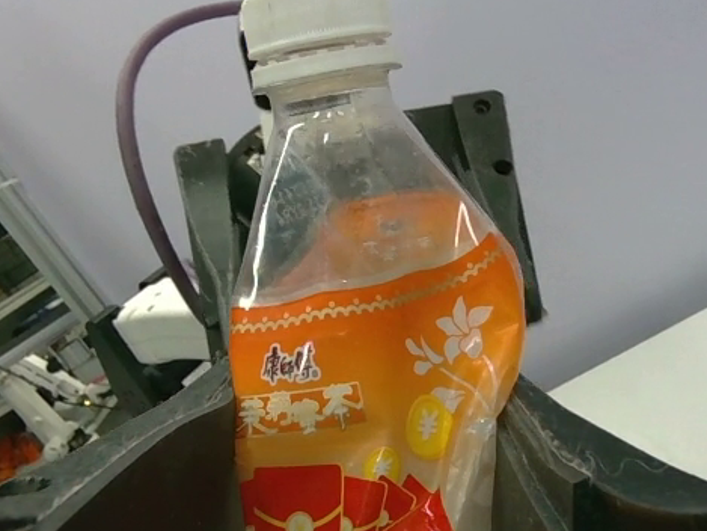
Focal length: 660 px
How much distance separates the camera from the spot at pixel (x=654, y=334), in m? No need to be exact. 0.79
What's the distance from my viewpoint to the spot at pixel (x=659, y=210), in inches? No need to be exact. 29
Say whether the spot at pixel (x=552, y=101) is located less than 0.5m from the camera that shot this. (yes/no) No
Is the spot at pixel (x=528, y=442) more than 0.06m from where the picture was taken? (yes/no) Yes
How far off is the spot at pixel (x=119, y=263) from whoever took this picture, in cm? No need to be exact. 79
